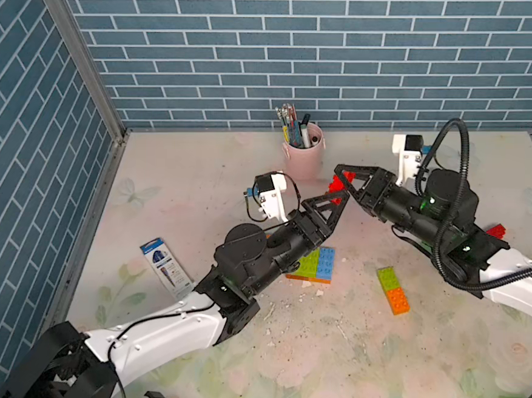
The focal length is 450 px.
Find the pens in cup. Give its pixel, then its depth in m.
(294, 131), 1.036 m
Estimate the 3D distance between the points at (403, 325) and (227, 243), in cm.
47.2
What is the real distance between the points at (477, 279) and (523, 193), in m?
0.606
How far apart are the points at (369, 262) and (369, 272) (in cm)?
2.2
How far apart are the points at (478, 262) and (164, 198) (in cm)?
76.8
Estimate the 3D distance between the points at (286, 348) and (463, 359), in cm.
34.0
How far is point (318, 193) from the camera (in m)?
1.106
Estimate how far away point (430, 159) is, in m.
0.703
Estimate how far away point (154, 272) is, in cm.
95.0
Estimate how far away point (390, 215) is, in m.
0.683
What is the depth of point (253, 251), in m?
0.587
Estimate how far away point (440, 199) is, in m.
0.589
